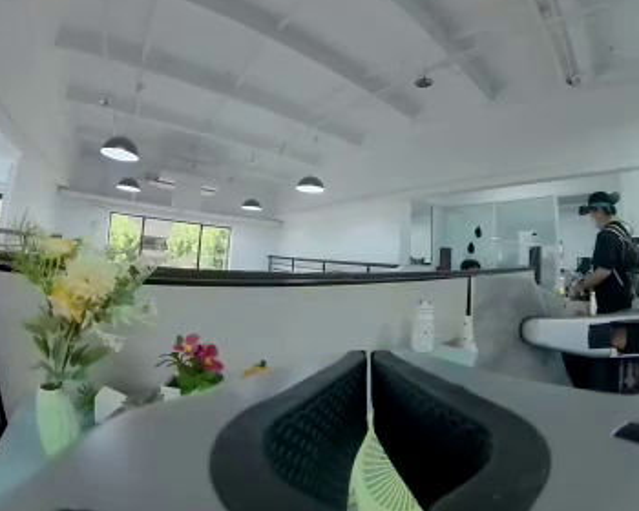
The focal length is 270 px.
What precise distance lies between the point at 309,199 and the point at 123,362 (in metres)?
5.57

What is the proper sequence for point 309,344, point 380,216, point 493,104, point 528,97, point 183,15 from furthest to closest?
point 380,216 → point 493,104 → point 528,97 → point 183,15 → point 309,344

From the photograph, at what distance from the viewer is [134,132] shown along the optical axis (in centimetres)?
474.8

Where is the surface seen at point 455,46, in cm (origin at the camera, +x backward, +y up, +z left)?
(-237.2, 241.6, -152.1)

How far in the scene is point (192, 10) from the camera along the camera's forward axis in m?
2.31

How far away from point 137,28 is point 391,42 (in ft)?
10.61

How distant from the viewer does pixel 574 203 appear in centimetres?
365.5

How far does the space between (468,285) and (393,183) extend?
3.73 meters

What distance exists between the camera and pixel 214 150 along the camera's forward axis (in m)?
5.64

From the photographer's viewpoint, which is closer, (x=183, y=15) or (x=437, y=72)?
(x=183, y=15)

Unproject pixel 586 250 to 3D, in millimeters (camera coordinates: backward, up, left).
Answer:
(-3496, -75, -4637)

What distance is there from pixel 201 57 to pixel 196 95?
0.80m

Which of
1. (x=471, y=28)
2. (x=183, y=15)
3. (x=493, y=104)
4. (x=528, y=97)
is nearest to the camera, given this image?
(x=471, y=28)

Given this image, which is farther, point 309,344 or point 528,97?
point 528,97

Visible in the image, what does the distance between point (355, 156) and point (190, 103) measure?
3.36 metres

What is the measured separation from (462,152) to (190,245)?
5.36 metres

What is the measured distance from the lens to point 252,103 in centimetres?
397.9

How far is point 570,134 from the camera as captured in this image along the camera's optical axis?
2.41 meters

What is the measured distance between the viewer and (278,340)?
72.5cm

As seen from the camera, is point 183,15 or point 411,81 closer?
point 183,15

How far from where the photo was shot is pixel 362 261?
16.853 ft

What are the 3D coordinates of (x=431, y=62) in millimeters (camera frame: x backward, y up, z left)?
(-2892, 2549, -1434)

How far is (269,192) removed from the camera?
644.6 centimetres
